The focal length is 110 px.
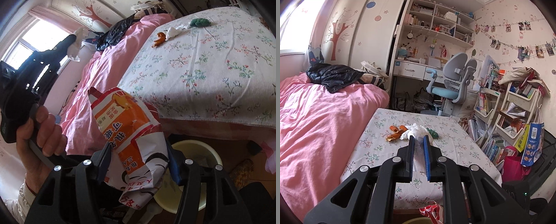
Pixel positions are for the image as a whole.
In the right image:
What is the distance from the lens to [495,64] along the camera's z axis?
90.5 cm

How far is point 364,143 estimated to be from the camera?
0.316 m

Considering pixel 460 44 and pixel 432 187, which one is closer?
pixel 432 187

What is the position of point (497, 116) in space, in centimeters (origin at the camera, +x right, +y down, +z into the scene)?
(79.6, 4.7, 85.0)

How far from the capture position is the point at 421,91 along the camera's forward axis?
1.919m

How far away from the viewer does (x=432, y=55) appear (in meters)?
1.712

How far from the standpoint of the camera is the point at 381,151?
30.8 cm

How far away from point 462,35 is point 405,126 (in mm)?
2091

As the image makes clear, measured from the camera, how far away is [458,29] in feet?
4.684

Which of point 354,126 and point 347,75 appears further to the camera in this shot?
point 347,75

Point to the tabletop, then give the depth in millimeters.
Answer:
[454,148], 398 millimeters

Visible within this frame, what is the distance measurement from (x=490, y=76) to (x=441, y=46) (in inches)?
46.77

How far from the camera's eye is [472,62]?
35.54 inches

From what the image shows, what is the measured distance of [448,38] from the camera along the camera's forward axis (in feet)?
4.817

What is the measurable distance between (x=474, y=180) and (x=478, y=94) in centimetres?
122.4

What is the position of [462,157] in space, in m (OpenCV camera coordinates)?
(0.165, 0.169, 0.344)

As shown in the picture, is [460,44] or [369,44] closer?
[369,44]

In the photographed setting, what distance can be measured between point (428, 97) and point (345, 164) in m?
1.810
